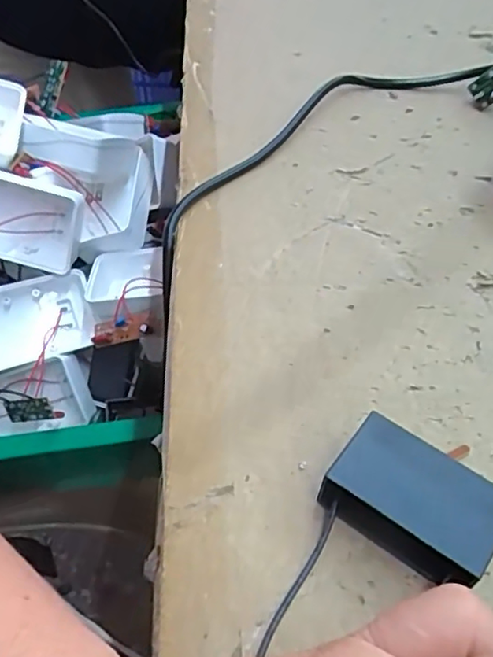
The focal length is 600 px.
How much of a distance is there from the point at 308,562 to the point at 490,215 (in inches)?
7.21

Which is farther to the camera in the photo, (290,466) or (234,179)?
(234,179)

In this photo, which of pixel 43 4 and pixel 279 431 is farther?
pixel 43 4

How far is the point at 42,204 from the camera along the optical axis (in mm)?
419

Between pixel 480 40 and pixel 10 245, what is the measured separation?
34.0cm

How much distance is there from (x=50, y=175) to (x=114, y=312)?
113 mm

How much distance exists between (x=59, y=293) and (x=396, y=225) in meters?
0.266

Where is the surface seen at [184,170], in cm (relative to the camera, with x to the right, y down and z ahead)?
(-3.0, -7.6, 29.0)

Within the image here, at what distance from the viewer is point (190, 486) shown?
0.183 metres

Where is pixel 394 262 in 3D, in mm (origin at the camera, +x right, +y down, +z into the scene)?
(62, -27, 250)

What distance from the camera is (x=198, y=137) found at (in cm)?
30.4

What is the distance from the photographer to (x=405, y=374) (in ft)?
0.695

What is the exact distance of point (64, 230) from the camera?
1.412 ft

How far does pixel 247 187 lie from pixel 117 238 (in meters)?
0.182

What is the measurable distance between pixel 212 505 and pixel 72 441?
0.804 ft

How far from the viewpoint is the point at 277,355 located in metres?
0.217

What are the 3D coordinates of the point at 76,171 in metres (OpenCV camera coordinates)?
(-0.122, -0.113, 0.437)

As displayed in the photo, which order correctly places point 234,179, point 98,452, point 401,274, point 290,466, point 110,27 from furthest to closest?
point 110,27, point 98,452, point 234,179, point 401,274, point 290,466

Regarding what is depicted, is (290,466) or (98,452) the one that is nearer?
(290,466)

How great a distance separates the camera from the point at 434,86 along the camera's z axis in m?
0.338

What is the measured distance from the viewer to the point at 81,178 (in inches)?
17.34

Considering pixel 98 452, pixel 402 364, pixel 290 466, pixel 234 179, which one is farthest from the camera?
pixel 98 452

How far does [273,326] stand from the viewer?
22.6 cm
